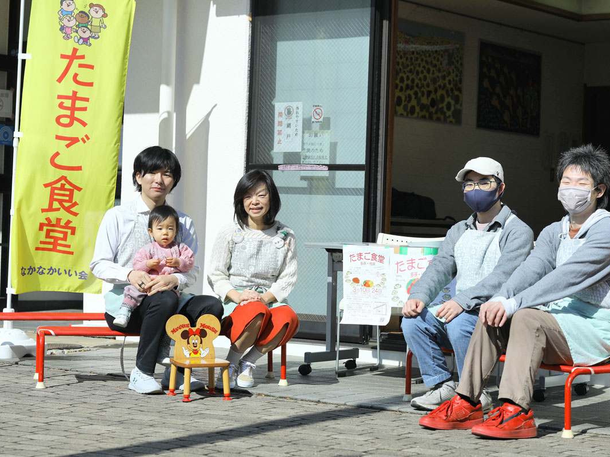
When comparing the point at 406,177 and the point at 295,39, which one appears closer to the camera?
the point at 295,39

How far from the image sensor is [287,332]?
26.6ft

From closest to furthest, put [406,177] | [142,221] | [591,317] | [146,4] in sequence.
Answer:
[591,317] < [142,221] < [146,4] < [406,177]

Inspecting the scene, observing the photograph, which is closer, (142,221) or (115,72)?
(142,221)

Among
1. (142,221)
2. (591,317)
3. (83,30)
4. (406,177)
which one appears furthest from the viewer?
(406,177)

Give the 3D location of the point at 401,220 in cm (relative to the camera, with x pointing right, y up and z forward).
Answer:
(100, 8, 1481)

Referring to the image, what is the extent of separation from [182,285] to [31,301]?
25.2 feet

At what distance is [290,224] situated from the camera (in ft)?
36.2

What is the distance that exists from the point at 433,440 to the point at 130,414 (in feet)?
5.11

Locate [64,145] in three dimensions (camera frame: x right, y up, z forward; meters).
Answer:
(-1.59, 0.55, 9.51)

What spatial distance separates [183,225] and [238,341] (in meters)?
0.76

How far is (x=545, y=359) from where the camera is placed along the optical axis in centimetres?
647

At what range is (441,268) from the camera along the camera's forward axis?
24.2ft

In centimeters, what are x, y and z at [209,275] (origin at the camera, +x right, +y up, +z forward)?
(-56, -28, 848)

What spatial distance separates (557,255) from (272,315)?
195 cm

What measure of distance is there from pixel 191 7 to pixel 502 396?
612 centimetres

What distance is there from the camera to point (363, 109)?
10.5 m

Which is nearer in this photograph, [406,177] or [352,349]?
[352,349]

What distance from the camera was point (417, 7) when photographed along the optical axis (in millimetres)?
15251

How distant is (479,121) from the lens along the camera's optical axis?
1650 centimetres

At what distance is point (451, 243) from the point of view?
7.44 m

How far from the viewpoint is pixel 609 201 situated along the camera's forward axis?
18.1 meters

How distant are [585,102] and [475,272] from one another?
38.2ft
